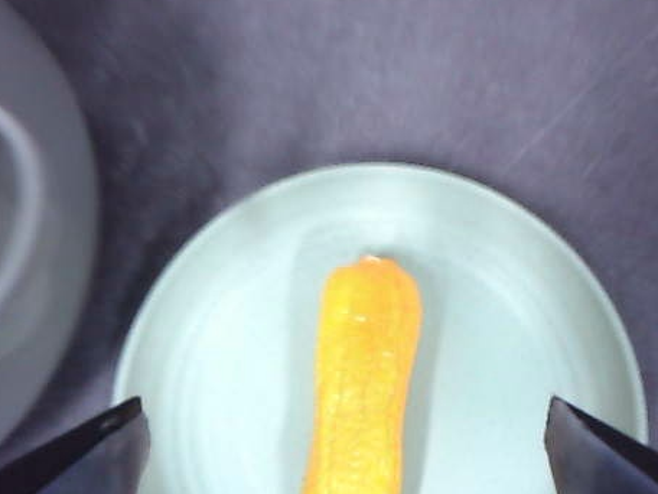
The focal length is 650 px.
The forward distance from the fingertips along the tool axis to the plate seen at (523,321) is thirteen centimetres.
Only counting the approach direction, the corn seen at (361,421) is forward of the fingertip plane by eight centimetres.
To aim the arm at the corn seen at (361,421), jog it one centimetre right and six centimetres down.
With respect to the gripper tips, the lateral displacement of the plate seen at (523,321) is seven centimetres right.
